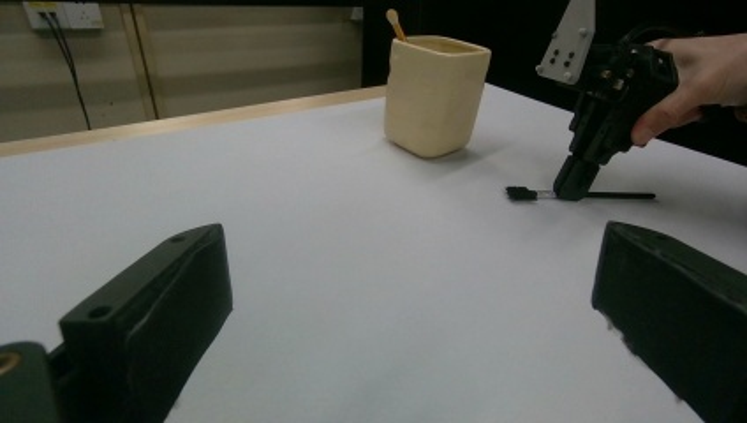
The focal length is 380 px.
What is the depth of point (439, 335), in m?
0.220
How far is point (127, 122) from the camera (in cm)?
134.4
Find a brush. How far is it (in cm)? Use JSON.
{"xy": [522, 192], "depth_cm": 36.5}
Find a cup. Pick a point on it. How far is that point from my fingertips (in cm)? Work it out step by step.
Where the fingertips would meet: at (406, 237), depth ≈ 11.4 cm
Cup: at (436, 94), depth ≈ 37.1 cm
Forward = object depth - fingertip depth = 37.1 - 11.4 = 25.7 cm
Right of the fingertips ≈ 5.1 cm
Down from the fingertips ≈ -12.2 cm
Straight-line distance = √(forward² + right² + down²) = √(25.7² + 5.1² + (-12.2)²) = 28.9 cm
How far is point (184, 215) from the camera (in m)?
0.292
